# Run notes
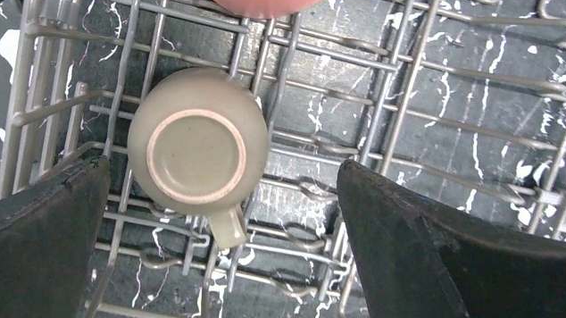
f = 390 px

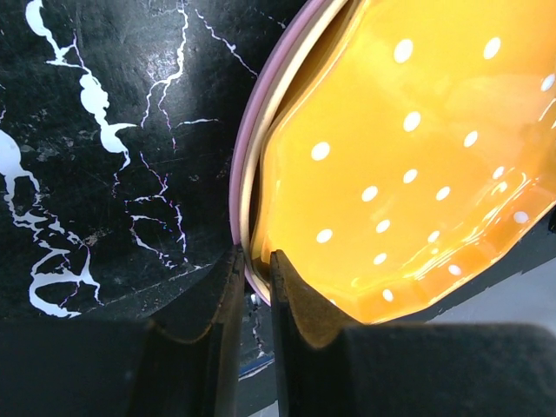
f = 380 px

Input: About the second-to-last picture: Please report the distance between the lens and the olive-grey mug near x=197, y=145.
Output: 15.3 centimetres.
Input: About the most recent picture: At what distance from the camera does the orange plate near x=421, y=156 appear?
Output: 16.7 centimetres.
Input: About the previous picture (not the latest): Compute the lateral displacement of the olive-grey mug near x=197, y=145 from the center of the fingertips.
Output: 1.0 centimetres left.
